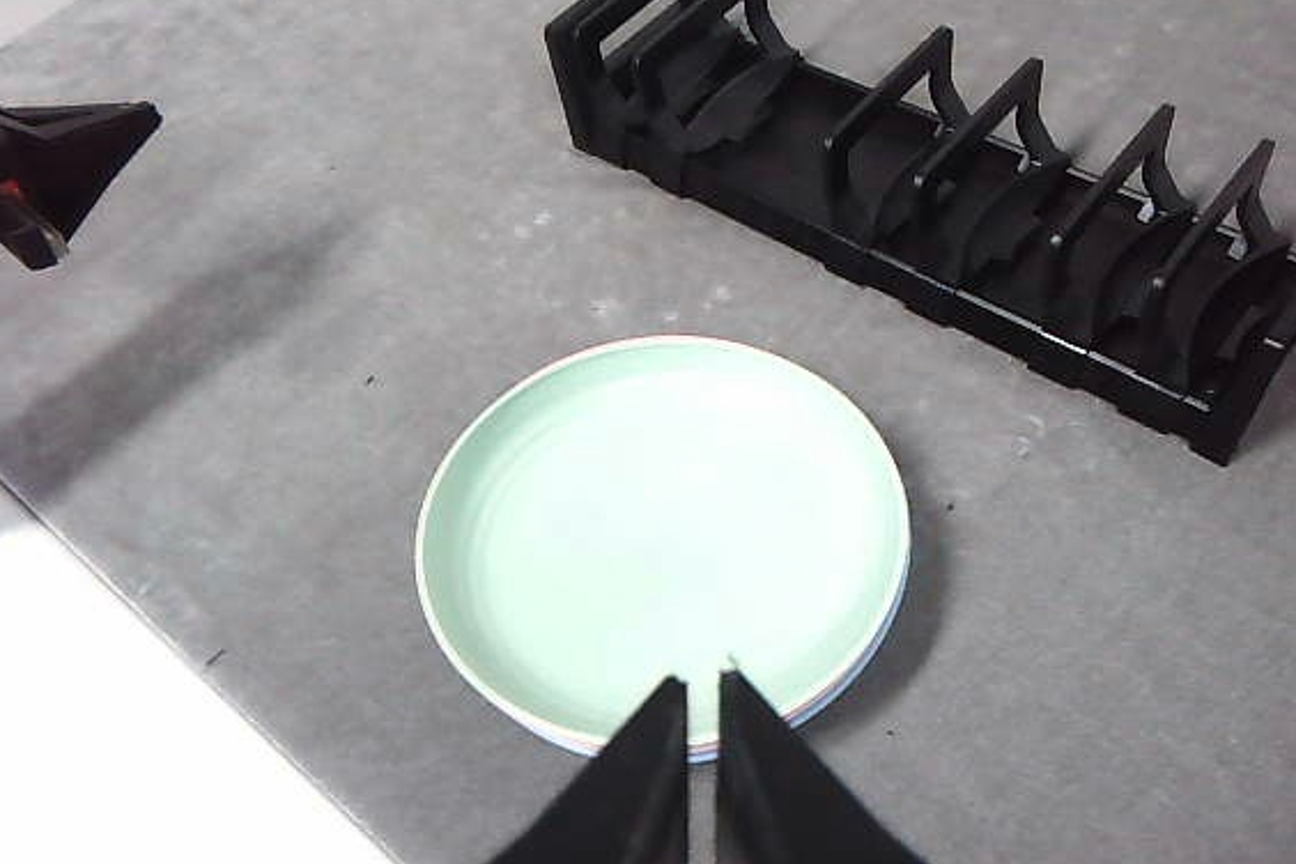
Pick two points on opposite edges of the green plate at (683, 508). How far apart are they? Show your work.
Real size ≈ 20.2 cm
Opposite edges: (417, 535), (906, 556)
Size in the image = √((906 - 417)² + (556 - 535)²) = 489 px
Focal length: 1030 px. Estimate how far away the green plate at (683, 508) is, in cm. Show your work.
Distance from the camera = focal length × real size / size in the image = 1030 × 20.2 / 489 = 42.5 cm
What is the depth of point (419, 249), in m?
0.59
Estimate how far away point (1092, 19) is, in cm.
63.2
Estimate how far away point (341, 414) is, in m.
0.53
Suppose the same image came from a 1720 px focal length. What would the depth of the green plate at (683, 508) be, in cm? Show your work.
Distance from the camera = focal length × real size / size in the image = 1720 × 20.2 / 489 = 71.1 cm
